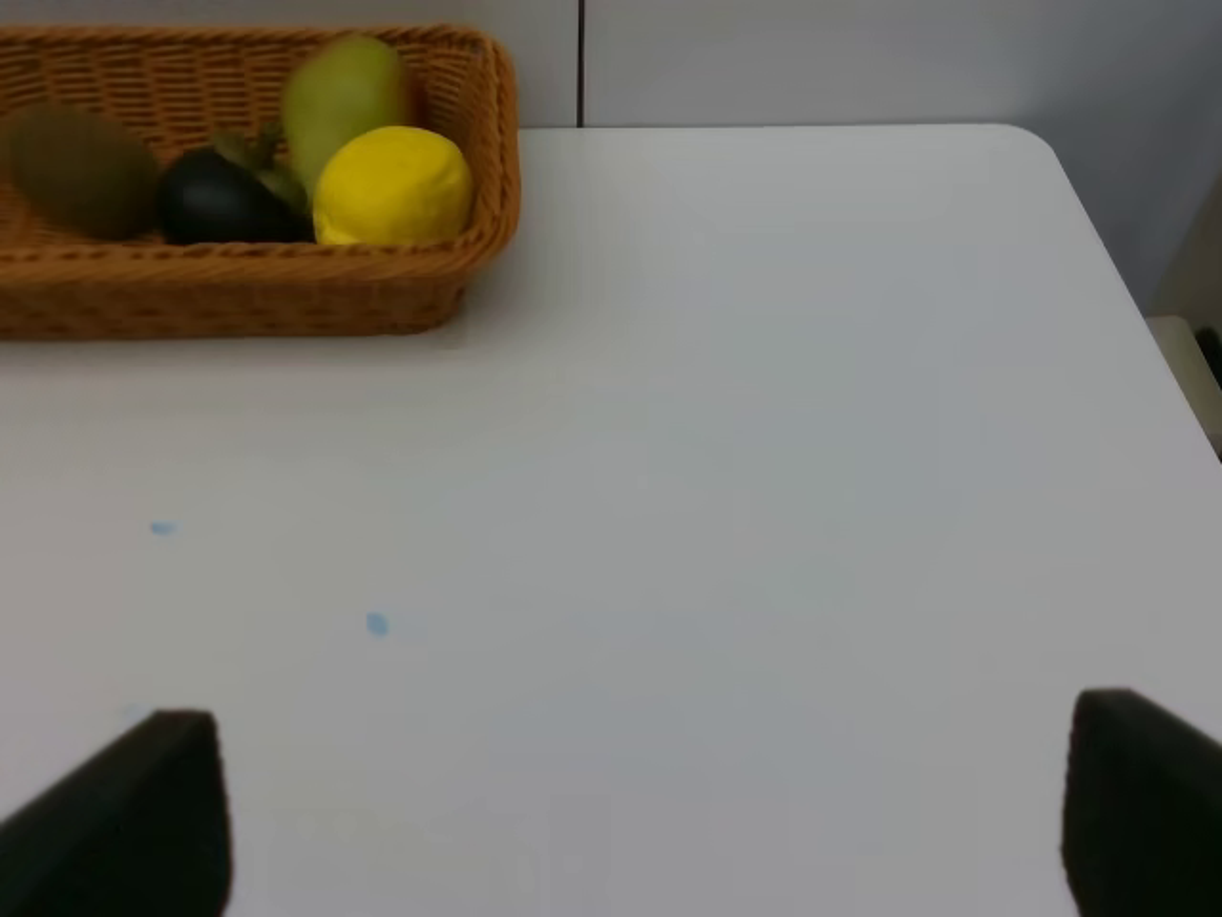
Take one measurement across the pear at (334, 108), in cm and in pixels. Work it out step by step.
Real size ~ 6.7 cm
Edge pixels: (289, 142), (399, 60)
Size in pixels = sqrt((399 - 289)**2 + (142 - 60)**2) = 137 px
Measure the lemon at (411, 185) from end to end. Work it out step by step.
Real size ~ 6.7 cm
Edge pixels: (319, 185), (472, 185)
Size in pixels = 472 - 319 = 153 px
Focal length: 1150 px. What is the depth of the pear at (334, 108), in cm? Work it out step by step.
Depth = focal length * real size / size in pixels = 1150 * 6.7 / 137 = 56.2 cm
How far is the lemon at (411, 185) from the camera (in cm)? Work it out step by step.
Depth = focal length * real size / size in pixels = 1150 * 6.7 / 153 = 50.4 cm
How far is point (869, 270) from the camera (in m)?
0.591
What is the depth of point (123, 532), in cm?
46.1
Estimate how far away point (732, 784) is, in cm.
39.4
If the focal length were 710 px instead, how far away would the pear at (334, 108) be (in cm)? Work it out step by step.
Depth = focal length * real size / size in pixels = 710 * 6.7 / 137 = 34.7 cm
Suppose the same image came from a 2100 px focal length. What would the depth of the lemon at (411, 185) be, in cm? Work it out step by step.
Depth = focal length * real size / size in pixels = 2100 * 6.7 / 153 = 92.0 cm
